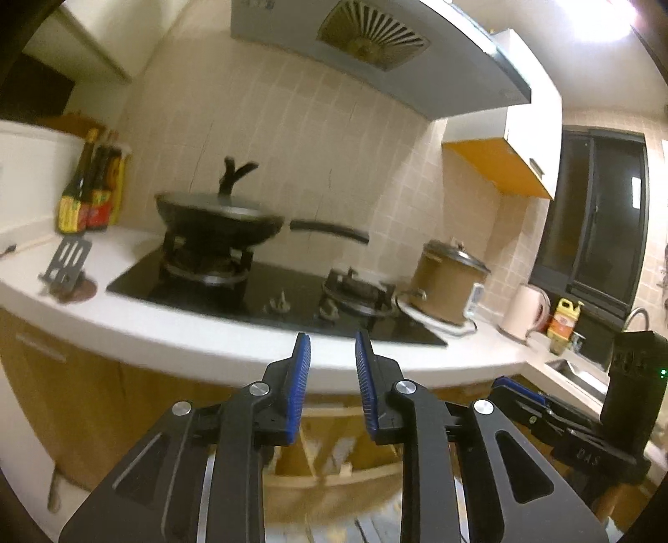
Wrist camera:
Find the distance between the brown rice cooker at column 449, row 284 and the camera. A rough figure will do. Roughly 0.77 m from the viewpoint.
Which one is more in the foreground, the kettle at column 524, row 311 or the black gas hob at column 272, row 301? The black gas hob is closer.
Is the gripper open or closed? It is open.
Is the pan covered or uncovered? The pan is covered with a lid.
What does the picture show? A robot gripper faces a kitchen counter with a lidded pan on a gas hob, sauce bottles, a brown cooker and a pink kettle, beneath a range hood.
